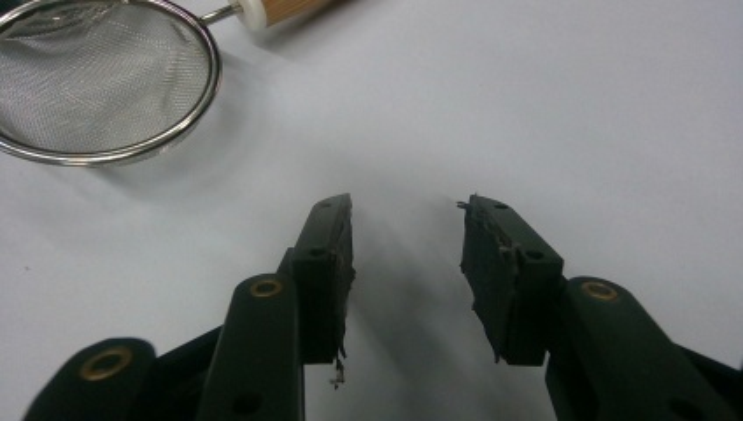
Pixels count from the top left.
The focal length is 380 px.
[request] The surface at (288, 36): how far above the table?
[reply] 0.0 cm
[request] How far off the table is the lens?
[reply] 11.4 cm
